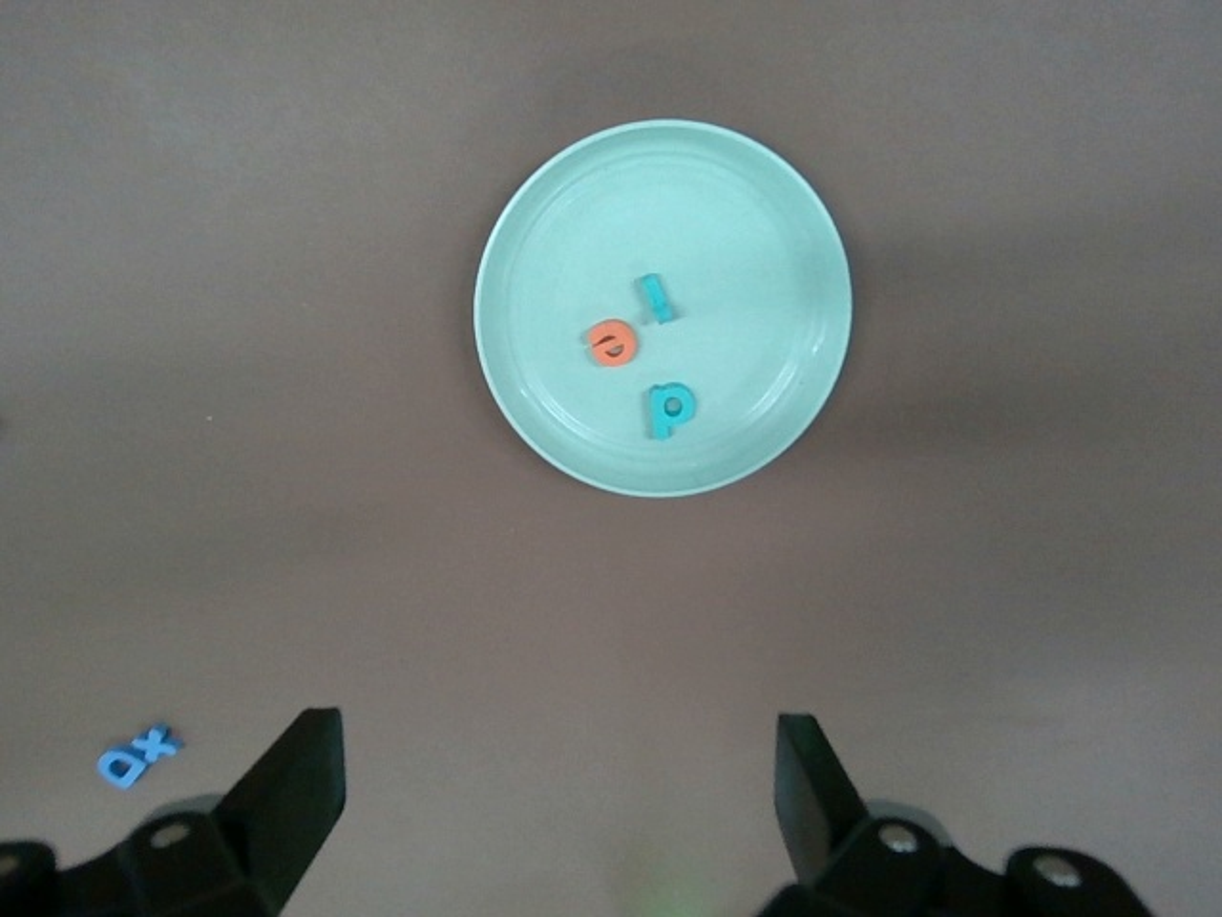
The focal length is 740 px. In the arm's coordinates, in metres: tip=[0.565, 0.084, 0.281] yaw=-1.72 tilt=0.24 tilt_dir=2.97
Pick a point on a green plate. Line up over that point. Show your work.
Green plate: pixel (554, 249)
Where the gripper would land: (594, 396)
Gap right in the image ≈ -0.021 m
Gap up in the image ≈ 0.083 m
Image right, in the arm's axes = (cos(yaw), sin(yaw)) = (cos(-1.72), sin(-1.72)) = (-0.149, -0.989)
Image up, in the arm's axes = (-sin(yaw), cos(yaw)) = (0.989, -0.149)
Move = gap right * image right + gap up * image up = -0.021 * (-0.149, -0.989) + 0.083 * (0.989, -0.149) = (0.085, 0.008) m
Target = tip + move = (0.565, 0.084) + (0.085, 0.008) = (0.650, 0.092) m
Length of the move = sqrt(0.085^2 + 0.008^2) = 0.085 m
Lined up before the move (within 0.02 m)? 0.085 >= 0.02, so no
